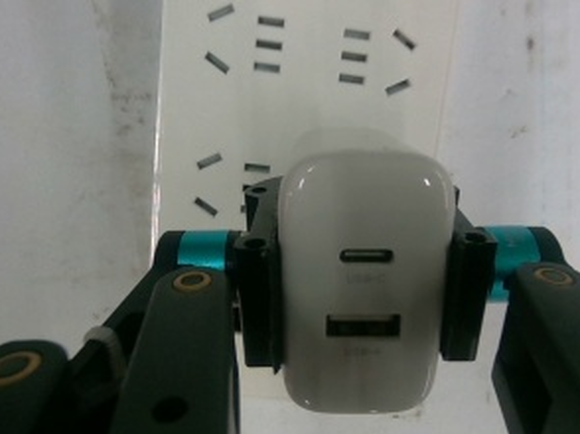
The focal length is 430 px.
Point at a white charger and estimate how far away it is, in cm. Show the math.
Location: (367, 200)
Opposite edges: (283, 271), (444, 271)
Span in the image = 444 - 283 = 161 px
Actual span ≈ 3.2 cm
Distance from the camera = focal length * actual span / span in the image = 430 * 3.2 / 161 = 8.5 cm
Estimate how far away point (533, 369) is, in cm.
6.9
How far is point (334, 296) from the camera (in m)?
0.09
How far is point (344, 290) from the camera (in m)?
0.09
